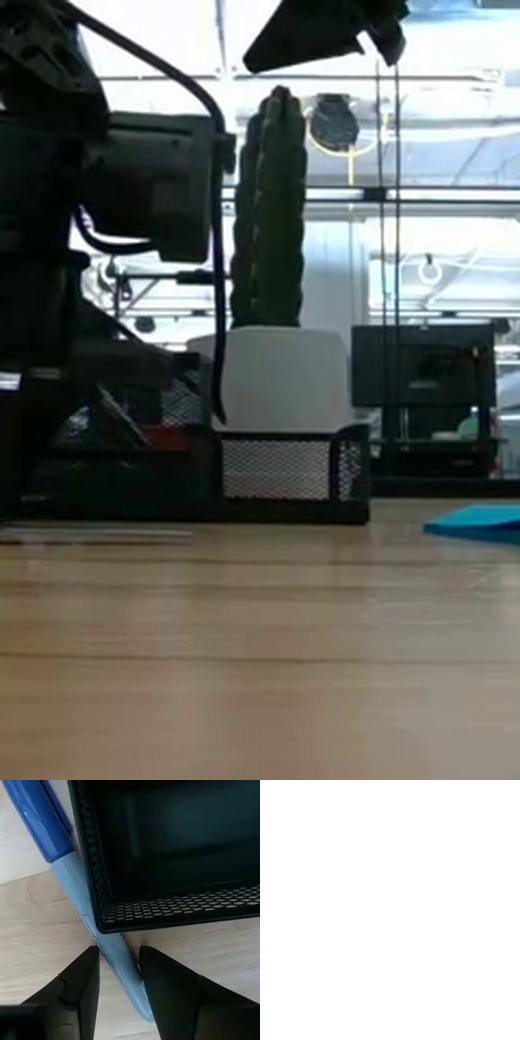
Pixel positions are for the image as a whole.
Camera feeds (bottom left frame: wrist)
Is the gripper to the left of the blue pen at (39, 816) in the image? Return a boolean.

False

